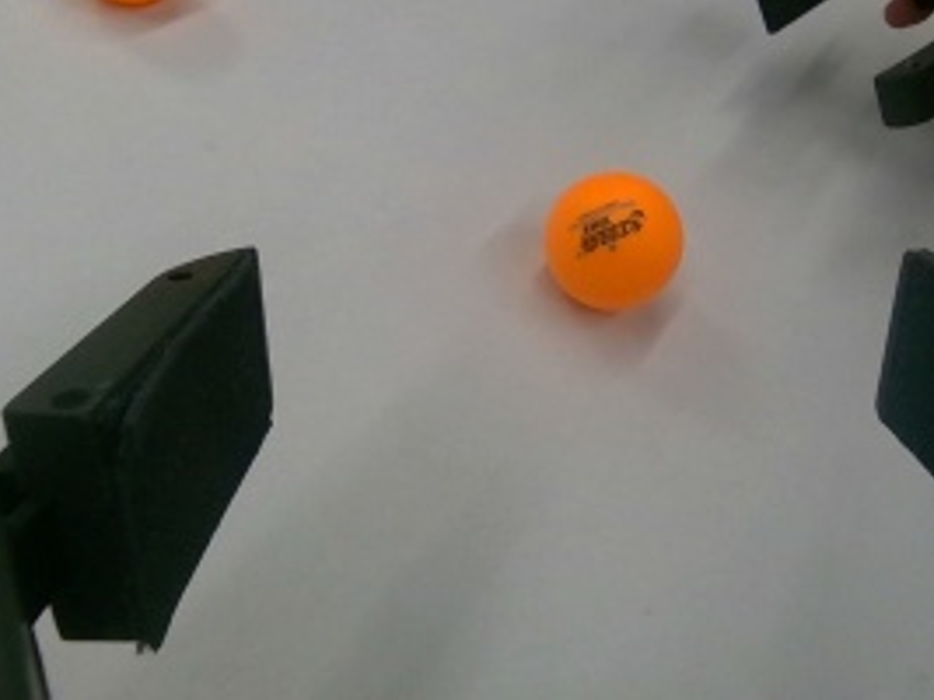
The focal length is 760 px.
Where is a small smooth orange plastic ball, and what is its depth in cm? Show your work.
Pixel: (613, 236)
Opposite edges: (547, 241), (683, 241)
Span in pixels = 683 - 547 = 136 px
Real span ≈ 3.8 cm
Distance from the camera = focal length × real span / span in pixels = 760 × 3.8 / 136 = 21.2 cm
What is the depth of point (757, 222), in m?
0.273
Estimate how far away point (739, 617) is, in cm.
17.8
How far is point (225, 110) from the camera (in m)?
0.253
